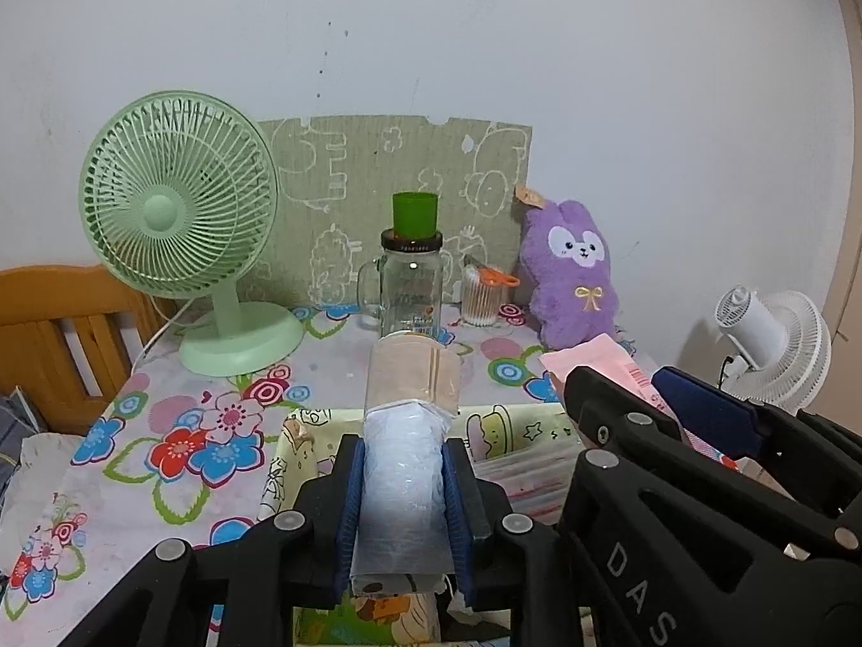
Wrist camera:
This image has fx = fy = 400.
Question: Relative to the green lid, is the green fan closer to or farther from the camera?
Answer: closer

Question: camera fixed. does the green fan move left or right to get centred horizontally?
Answer: right

Question: To get to the green fan in this view, which way must the green lid slide, left or right?
Answer: left

Question: Is the purple plush farther from the camera than the green fan? Answer farther if so, closer if not.
Answer: farther

